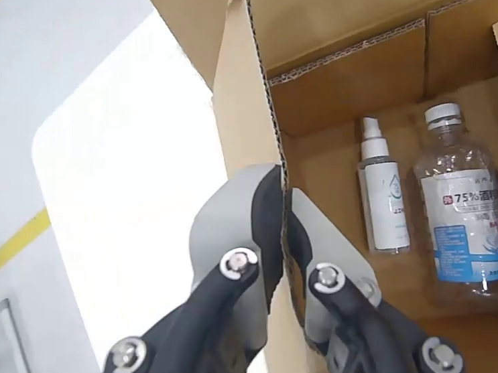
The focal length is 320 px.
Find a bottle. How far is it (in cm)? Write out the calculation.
Location: (455, 174)
Edges: (439, 104), (482, 311)
Size in pixels = √((482 - 439)² + (311 - 104)²) = 211 px
True size ≈ 17.8 cm
Distance from the camera = focal length · true size / size in pixels = 320 · 17.8 / 211 = 27.0 cm
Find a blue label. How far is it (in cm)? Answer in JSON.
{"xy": [458, 264], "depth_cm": 25.8}
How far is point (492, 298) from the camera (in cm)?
25.0
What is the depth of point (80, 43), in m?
1.432
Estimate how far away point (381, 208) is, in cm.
30.8
